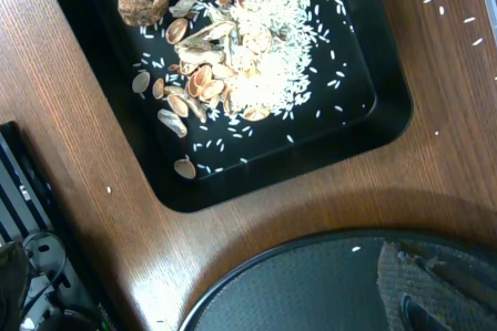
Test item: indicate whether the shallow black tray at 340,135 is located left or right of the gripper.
Confirmed: right.
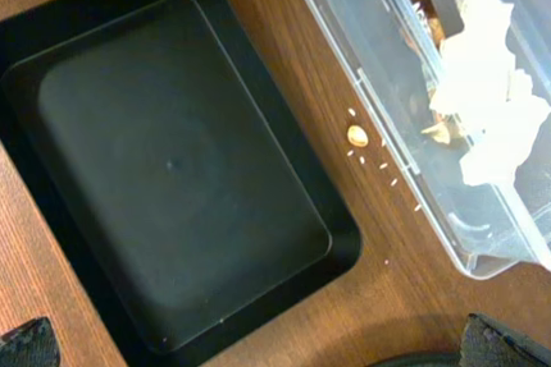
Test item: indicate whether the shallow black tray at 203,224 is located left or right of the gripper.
Confirmed: left.
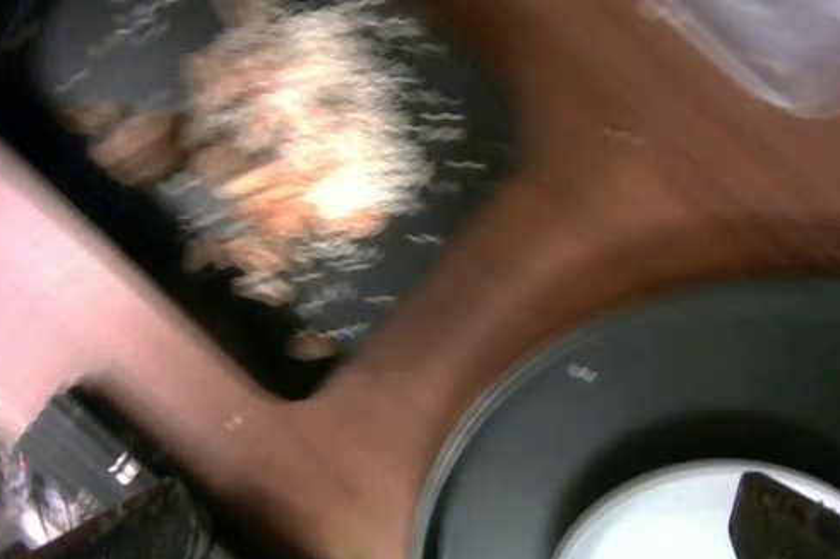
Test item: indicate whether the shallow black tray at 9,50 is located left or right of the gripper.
Confirmed: left.
